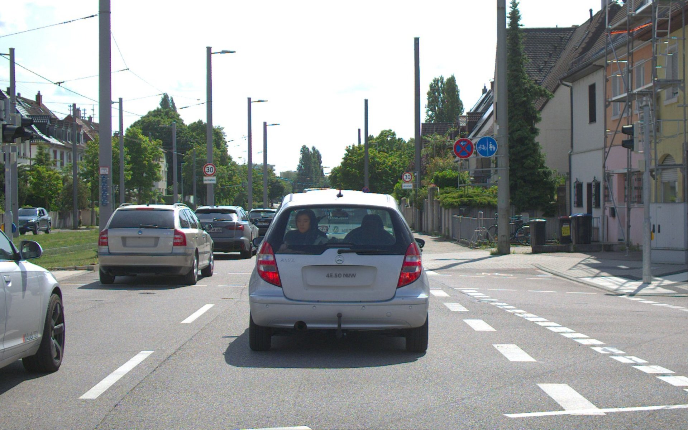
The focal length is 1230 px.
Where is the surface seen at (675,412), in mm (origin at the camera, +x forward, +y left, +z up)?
(8504, -2312, -1393)

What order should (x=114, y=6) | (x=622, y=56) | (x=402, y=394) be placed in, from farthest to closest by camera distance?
(x=622, y=56) > (x=114, y=6) > (x=402, y=394)

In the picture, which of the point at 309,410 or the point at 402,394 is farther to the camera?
the point at 402,394

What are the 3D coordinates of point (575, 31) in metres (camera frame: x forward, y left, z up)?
(68.89, -13.11, 9.99)

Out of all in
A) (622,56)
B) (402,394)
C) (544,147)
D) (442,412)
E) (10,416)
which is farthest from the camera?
(544,147)

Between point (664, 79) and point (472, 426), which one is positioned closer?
point (472, 426)

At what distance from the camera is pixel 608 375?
33.9 ft

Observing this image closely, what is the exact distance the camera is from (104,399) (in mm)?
8760

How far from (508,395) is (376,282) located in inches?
82.0

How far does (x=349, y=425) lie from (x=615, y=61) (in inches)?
1361

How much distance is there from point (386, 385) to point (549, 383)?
53.6 inches

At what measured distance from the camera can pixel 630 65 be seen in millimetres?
39255

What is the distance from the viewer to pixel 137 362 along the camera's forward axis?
10877 mm

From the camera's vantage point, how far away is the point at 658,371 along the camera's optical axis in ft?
35.2

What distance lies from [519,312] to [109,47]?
59.7 ft

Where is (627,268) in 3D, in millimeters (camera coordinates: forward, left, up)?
(27536, -6412, -1288)

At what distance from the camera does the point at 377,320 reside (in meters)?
11.0

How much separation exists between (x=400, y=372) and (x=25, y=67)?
1945 inches

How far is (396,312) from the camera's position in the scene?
11046mm

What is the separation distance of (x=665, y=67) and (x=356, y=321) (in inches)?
1015

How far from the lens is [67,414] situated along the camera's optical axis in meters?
8.12

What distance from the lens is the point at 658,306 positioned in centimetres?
1840

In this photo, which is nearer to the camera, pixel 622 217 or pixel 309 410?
pixel 309 410
